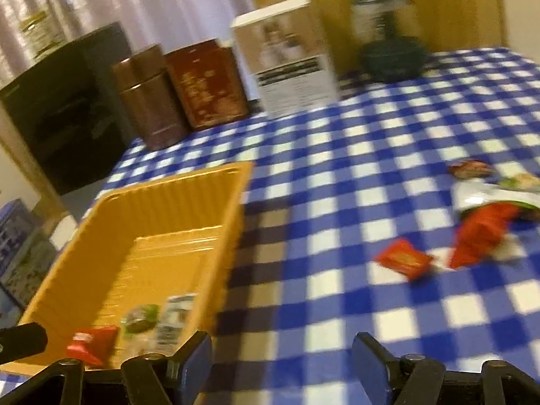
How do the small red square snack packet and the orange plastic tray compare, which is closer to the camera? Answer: small red square snack packet
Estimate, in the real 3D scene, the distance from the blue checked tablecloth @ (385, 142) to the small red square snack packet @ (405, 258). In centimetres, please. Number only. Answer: 23.4
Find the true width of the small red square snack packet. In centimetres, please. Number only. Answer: 2.7
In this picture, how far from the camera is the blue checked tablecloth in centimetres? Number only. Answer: 47.5
